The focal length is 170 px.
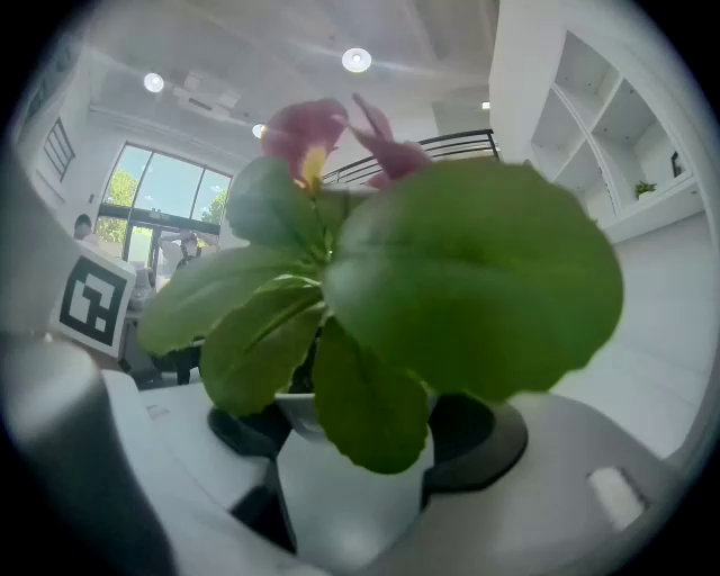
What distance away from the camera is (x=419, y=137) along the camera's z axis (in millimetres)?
2520

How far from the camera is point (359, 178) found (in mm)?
3067

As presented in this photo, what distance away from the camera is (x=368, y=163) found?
303.0 cm

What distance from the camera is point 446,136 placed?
218.3cm
